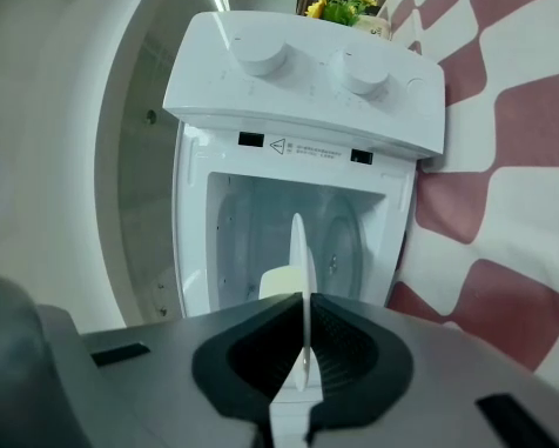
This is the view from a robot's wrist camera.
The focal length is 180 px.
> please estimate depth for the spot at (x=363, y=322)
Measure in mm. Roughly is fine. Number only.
68
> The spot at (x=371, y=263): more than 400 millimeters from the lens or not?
No.
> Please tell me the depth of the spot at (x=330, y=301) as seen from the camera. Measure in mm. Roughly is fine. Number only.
94
